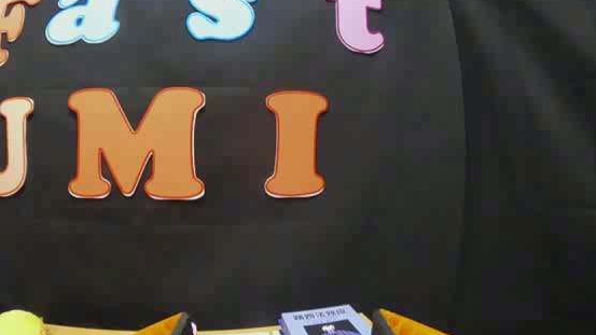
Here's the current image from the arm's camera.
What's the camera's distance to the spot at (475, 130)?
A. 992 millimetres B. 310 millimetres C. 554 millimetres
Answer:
A.
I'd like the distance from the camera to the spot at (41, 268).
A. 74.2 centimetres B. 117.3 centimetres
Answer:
A.
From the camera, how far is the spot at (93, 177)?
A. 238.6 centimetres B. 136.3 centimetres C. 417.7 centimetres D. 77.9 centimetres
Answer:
D.
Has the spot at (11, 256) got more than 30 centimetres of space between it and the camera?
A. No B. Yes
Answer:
B.
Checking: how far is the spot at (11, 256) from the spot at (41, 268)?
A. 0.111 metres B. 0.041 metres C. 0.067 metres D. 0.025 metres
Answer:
A.
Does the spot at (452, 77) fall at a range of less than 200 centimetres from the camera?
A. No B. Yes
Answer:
B.
